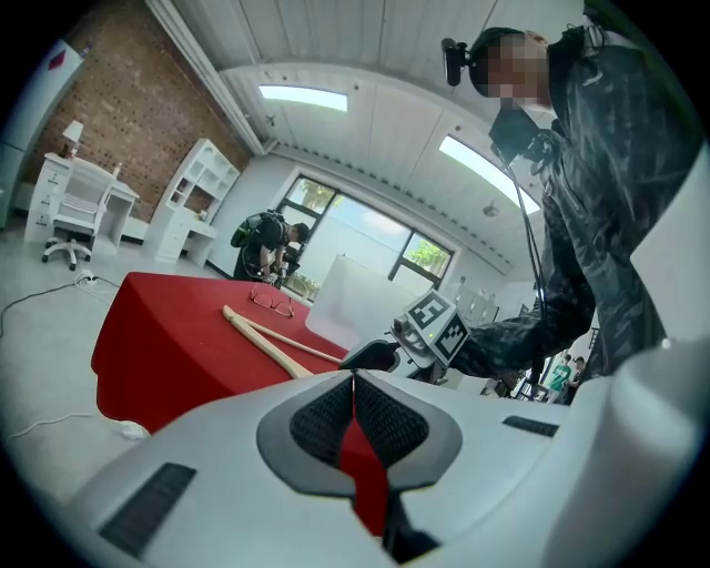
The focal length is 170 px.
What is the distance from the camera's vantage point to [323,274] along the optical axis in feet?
10.910

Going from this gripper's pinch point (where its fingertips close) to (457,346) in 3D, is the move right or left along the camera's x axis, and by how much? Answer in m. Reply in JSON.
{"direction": "right", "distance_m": 0.140}

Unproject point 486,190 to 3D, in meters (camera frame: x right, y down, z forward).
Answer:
(1.811, -1.293, 1.792)

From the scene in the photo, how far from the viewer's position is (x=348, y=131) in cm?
201.7

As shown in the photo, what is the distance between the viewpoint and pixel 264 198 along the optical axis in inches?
116.21

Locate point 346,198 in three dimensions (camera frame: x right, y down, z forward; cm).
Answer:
(-19.4, -181.3, 331.9)

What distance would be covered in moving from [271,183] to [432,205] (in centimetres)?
325.2

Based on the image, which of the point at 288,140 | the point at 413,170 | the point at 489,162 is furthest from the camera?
the point at 288,140

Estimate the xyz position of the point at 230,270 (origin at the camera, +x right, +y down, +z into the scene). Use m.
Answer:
(-2.538, -0.265, 2.915)

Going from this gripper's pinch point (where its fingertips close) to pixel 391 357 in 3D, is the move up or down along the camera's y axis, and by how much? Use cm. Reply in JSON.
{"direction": "down", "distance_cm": 7.8}

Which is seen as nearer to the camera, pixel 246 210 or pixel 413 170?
pixel 413 170

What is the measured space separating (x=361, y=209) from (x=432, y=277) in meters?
2.066

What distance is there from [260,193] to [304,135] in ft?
4.751

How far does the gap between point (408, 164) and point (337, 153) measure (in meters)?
1.361

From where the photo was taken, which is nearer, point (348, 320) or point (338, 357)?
point (338, 357)

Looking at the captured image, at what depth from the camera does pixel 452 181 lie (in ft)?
6.661

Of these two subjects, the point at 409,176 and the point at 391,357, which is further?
the point at 409,176

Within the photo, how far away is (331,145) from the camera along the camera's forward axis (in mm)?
2479

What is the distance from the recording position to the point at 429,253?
3.304m

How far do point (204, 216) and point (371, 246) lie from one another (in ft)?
11.345

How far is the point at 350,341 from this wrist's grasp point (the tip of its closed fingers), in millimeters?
394

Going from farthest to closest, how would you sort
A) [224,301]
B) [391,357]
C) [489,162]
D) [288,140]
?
[288,140] > [489,162] > [224,301] > [391,357]

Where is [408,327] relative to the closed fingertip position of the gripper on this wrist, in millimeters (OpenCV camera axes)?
(74, 16, 137)

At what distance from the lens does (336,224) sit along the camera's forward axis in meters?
3.320

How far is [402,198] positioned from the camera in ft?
9.521

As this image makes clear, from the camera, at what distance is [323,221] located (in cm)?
331.7

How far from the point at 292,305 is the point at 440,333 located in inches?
22.90
